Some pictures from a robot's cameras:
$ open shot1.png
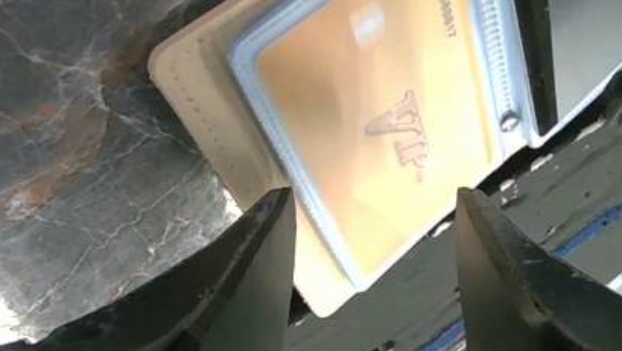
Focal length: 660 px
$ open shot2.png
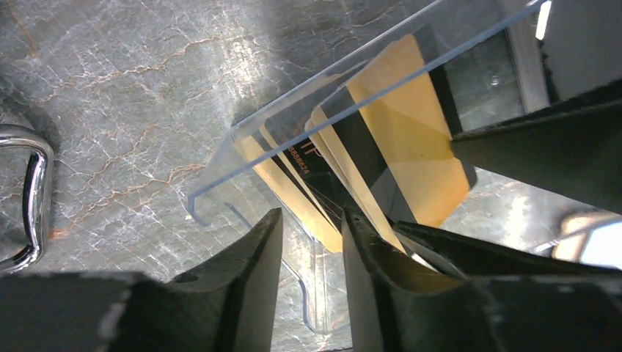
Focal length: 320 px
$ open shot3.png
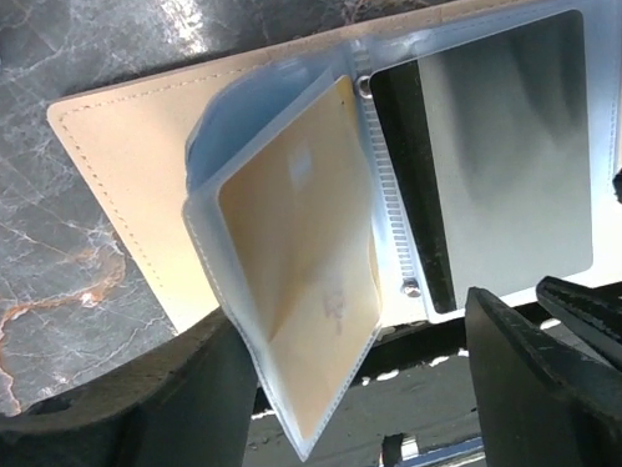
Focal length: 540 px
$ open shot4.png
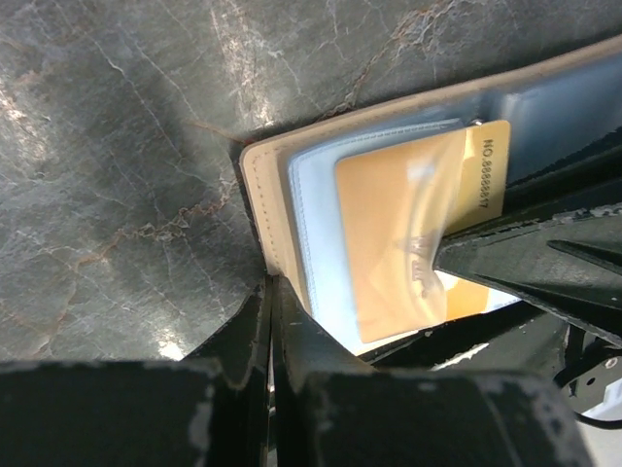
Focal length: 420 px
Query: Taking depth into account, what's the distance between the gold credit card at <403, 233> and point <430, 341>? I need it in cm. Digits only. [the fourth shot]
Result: 8.9
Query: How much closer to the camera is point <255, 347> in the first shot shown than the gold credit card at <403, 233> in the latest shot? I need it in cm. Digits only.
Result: 4.6
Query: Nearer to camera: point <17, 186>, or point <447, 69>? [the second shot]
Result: point <447, 69>
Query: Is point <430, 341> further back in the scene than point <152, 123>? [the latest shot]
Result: Yes
